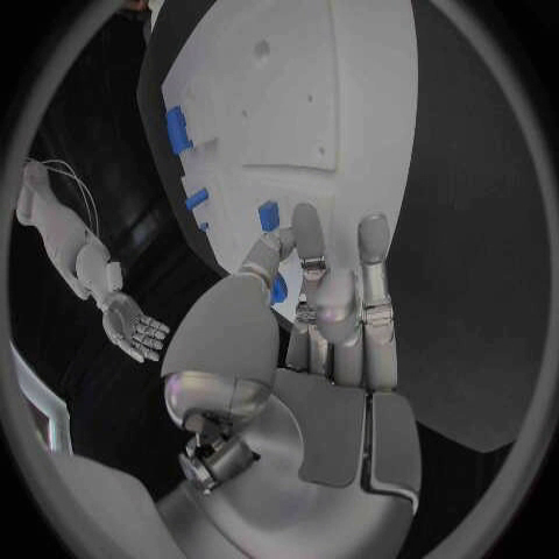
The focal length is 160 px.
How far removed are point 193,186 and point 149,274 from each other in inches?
51.12

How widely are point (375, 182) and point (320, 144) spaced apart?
4.5 cm

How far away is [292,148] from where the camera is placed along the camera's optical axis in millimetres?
111

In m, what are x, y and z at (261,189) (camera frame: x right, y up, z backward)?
(-0.023, 0.080, -0.165)

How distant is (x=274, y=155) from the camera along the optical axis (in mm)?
126

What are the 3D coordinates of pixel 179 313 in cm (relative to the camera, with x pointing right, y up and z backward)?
(-66.3, -17.8, -89.4)

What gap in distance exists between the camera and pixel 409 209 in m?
0.089

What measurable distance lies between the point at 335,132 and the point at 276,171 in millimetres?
68

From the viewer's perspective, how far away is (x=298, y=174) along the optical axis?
0.129 metres

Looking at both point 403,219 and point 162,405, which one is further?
point 162,405

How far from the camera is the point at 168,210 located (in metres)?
1.010

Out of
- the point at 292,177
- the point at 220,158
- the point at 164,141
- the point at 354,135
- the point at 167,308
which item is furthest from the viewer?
the point at 167,308

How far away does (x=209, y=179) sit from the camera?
0.740 feet

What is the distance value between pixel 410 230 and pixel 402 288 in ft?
0.167

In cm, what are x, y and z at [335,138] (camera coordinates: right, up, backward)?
(3.7, 7.9, -9.0)

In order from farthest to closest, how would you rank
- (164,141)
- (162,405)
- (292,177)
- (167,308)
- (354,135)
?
(167,308), (162,405), (164,141), (292,177), (354,135)

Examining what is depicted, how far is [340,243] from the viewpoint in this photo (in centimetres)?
14.6

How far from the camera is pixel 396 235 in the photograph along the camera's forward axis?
108 mm

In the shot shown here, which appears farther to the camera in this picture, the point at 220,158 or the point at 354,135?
the point at 220,158

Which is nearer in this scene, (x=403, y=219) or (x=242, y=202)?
(x=403, y=219)

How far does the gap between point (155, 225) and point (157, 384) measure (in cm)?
88.9

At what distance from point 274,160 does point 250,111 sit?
0.044 meters

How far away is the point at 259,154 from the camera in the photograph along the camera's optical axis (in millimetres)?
137
